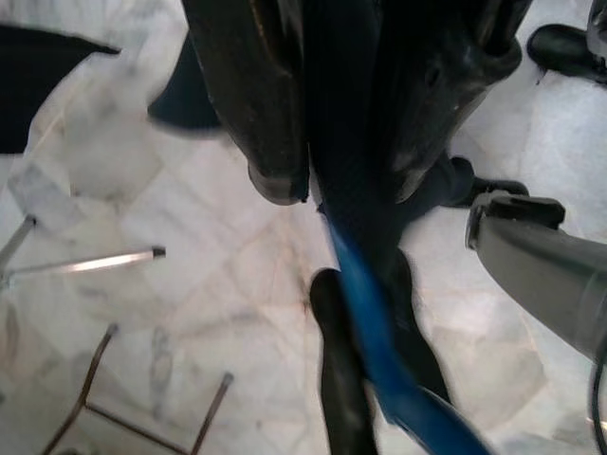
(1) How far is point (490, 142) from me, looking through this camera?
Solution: about 28.3 in
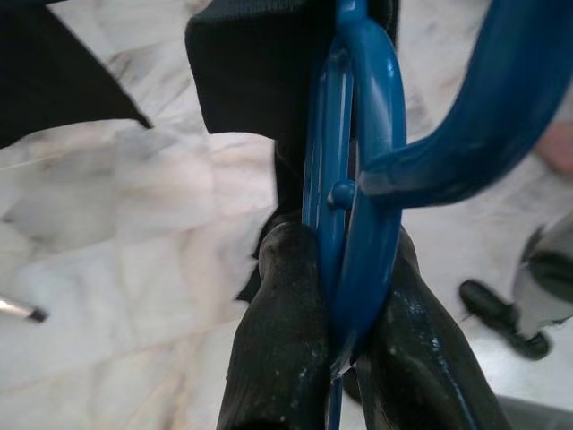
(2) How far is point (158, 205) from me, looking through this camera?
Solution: about 35.9 in
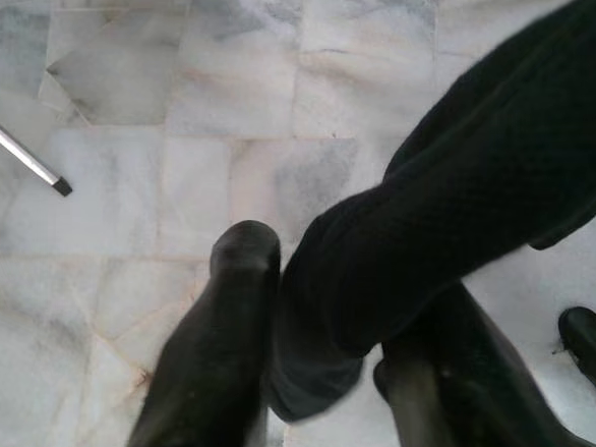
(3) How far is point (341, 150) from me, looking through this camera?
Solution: about 31.3 in
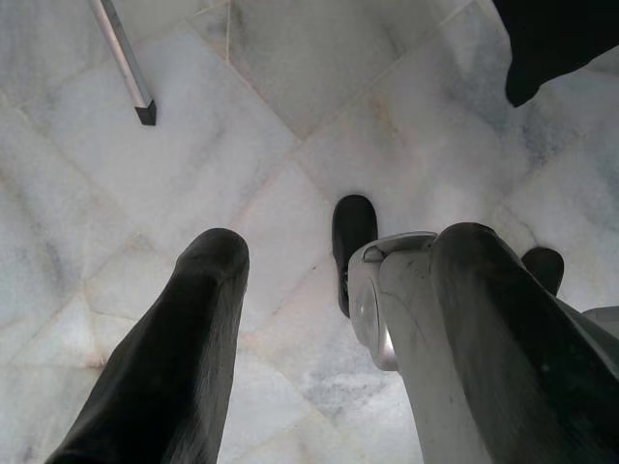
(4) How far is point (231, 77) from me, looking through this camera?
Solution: about 23.0 in
